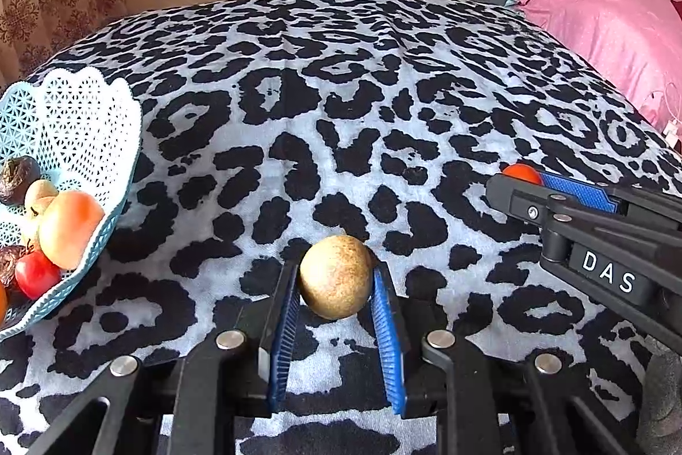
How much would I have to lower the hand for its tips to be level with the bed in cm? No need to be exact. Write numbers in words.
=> four centimetres
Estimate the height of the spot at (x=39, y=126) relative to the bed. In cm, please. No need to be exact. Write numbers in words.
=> three centimetres
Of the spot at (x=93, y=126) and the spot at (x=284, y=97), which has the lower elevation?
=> the spot at (x=284, y=97)
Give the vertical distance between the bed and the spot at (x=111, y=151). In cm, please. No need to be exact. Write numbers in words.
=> two centimetres
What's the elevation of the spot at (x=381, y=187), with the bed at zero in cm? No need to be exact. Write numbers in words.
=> zero centimetres
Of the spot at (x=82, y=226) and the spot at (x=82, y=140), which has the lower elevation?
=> the spot at (x=82, y=140)
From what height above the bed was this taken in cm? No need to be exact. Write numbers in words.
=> sixteen centimetres
